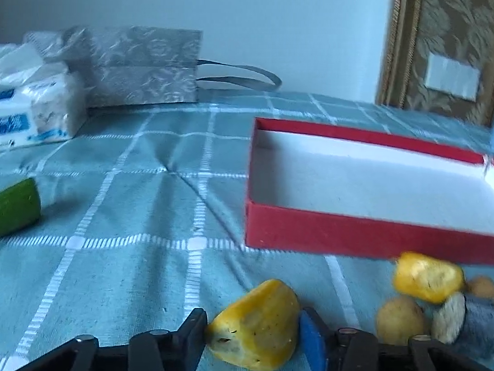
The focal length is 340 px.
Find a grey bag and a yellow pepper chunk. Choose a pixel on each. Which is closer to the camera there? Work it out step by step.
Grey bag: pixel (122, 65), depth ≈ 43.8 cm
Yellow pepper chunk: pixel (253, 334), depth ≈ 12.9 cm
Depths: 12.9 < 43.8
Closer: yellow pepper chunk
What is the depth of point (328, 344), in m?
0.105
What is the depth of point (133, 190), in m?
0.274
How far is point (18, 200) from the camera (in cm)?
20.6
